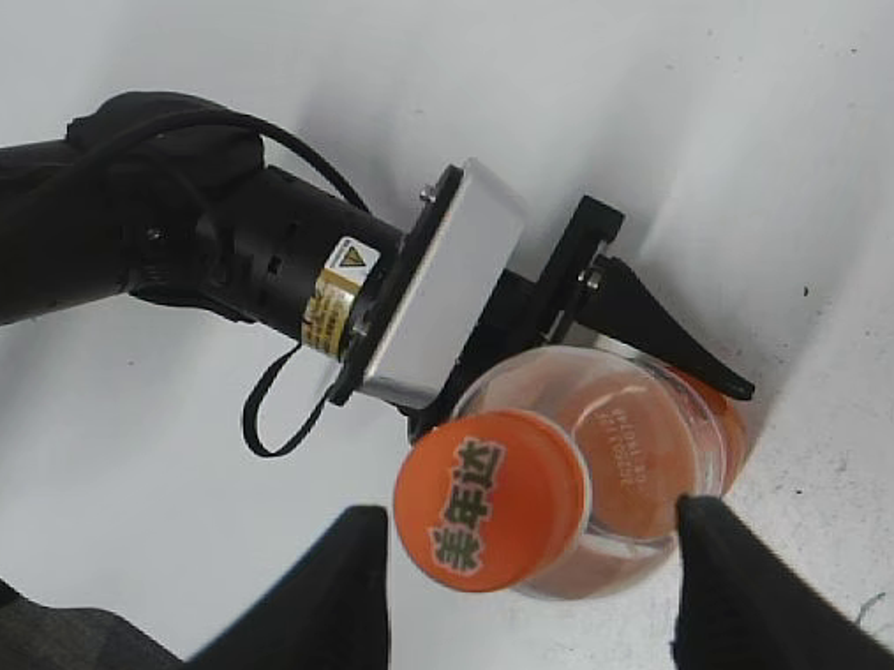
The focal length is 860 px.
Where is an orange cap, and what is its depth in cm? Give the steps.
Location: (494, 485)
Opposite edges: (467, 418), (516, 581)
Apparent size = √((516 − 467)² + (581 − 418)²) = 170 px
True size ≈ 2.7 cm
Depth = focal length × true size ÷ apparent size = 860 × 2.7 ÷ 170 = 13.7 cm
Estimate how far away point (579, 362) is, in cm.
18.8
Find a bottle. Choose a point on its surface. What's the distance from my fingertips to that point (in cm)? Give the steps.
Where the fingertips would meet: pixel (531, 572), depth ≈ 12.1 cm
Bottle: pixel (545, 492), depth ≈ 13.6 cm
Forward = object depth − fingertip depth = 13.6 − 12.1 = 1.5 cm
Right of the fingertips ≈ 0.2 cm
Down from the fingertips ≈ -0.9 cm
Distance = √(forward² + right² + down²) = √(1.5² + 0.2² + (-0.9)²) = 1.8 cm
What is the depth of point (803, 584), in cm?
9.4
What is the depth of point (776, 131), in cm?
35.4
